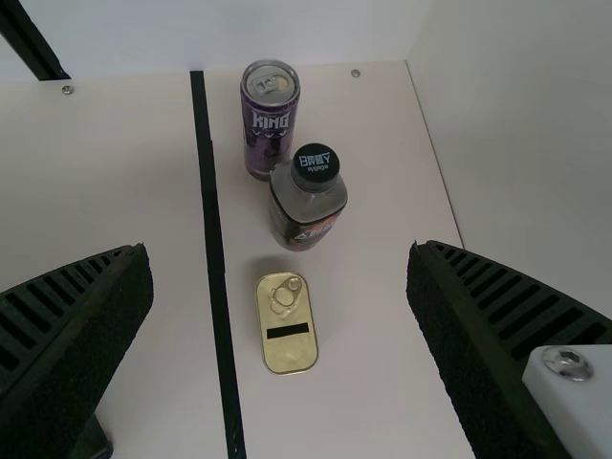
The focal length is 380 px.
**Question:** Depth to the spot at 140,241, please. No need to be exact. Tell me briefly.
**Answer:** The spot at 140,241 has a depth from the camera of 0.44 m.

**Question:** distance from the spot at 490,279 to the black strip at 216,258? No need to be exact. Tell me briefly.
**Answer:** The distance from the spot at 490,279 to the black strip at 216,258 is 0.38 m.

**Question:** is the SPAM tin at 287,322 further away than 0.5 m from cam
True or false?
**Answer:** False

